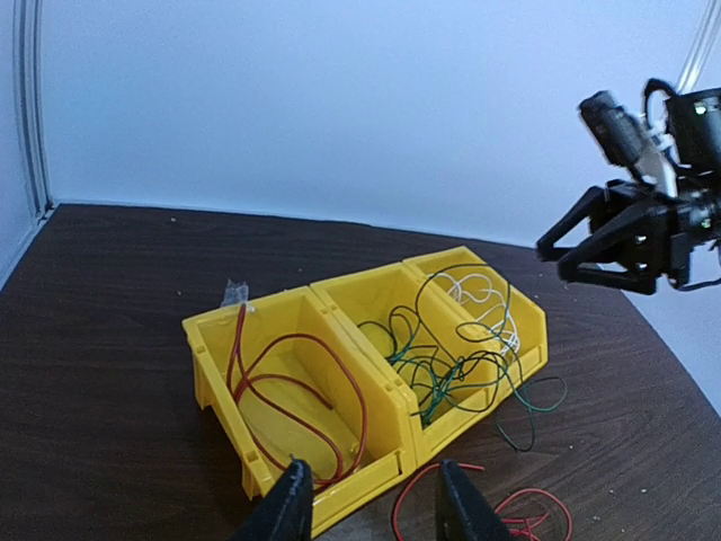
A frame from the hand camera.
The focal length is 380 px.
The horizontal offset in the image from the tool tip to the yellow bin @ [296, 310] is 69 mm left.
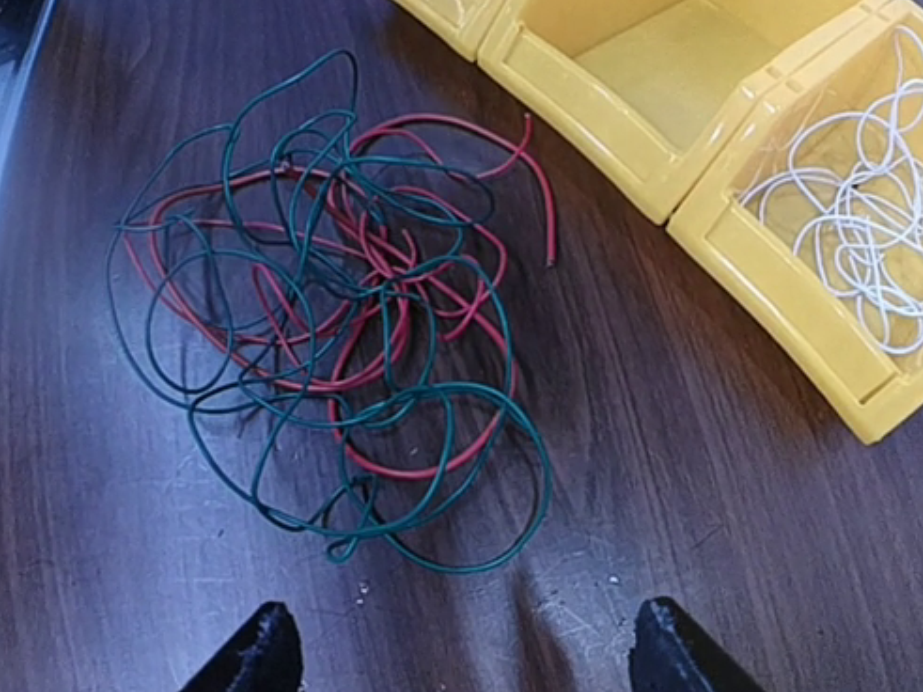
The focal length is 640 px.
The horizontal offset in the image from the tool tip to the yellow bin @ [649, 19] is 104 mm right.
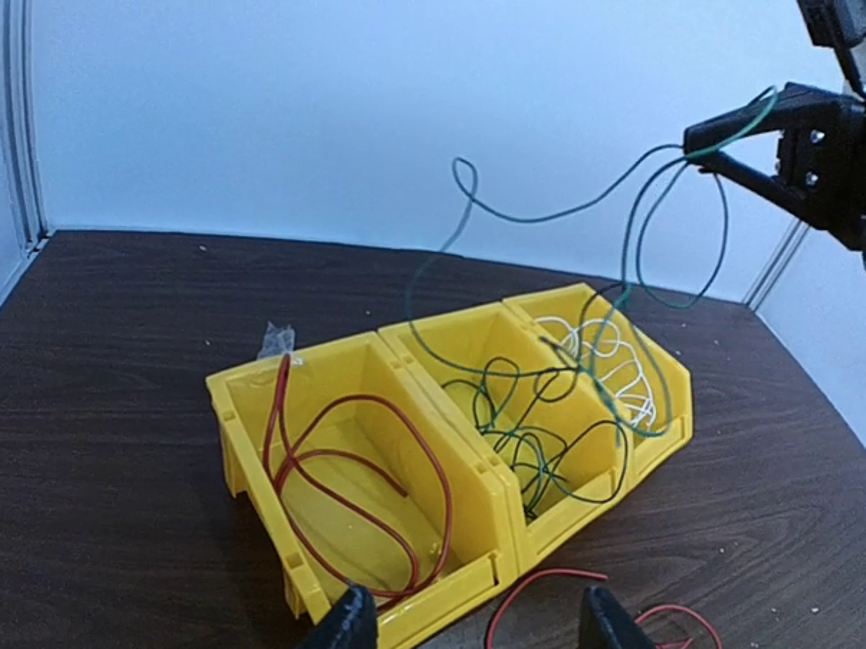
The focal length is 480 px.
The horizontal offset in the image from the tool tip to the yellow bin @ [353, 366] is 82 mm left.
